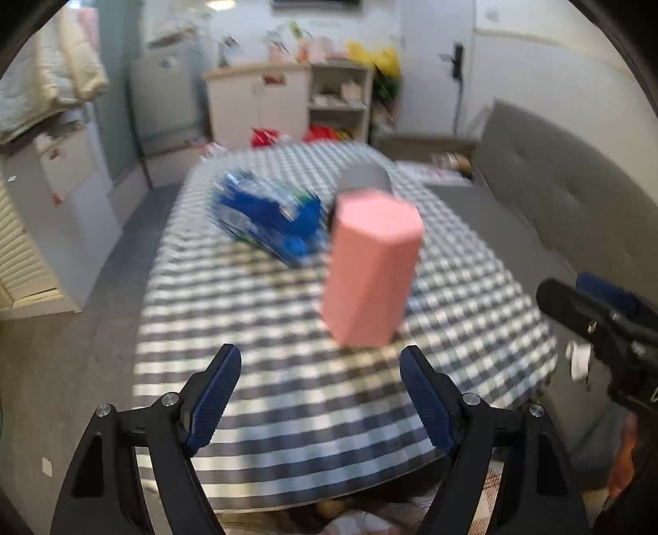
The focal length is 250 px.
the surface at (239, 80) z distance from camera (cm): 127
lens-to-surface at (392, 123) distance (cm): 188
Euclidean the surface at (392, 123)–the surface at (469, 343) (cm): 231
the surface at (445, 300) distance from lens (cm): 21
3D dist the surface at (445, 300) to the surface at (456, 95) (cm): 159
